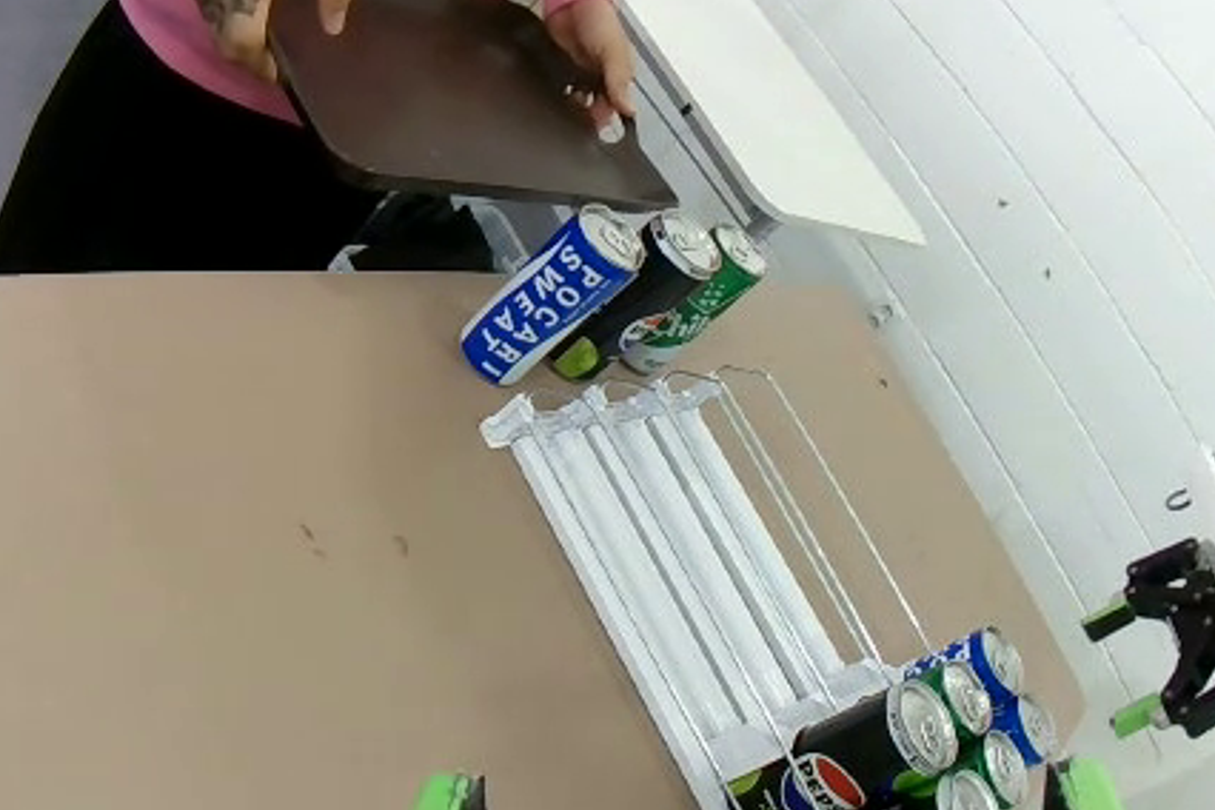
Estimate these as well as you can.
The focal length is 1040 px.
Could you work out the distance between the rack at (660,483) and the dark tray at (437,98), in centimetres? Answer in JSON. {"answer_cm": 35.0}
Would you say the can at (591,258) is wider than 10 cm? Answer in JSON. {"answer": false}
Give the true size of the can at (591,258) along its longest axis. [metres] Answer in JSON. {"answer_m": 0.133}
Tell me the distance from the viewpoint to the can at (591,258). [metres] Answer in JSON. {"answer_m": 0.618}
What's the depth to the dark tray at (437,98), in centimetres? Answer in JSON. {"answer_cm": 77.4}
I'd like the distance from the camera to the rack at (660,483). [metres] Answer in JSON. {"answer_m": 0.733}
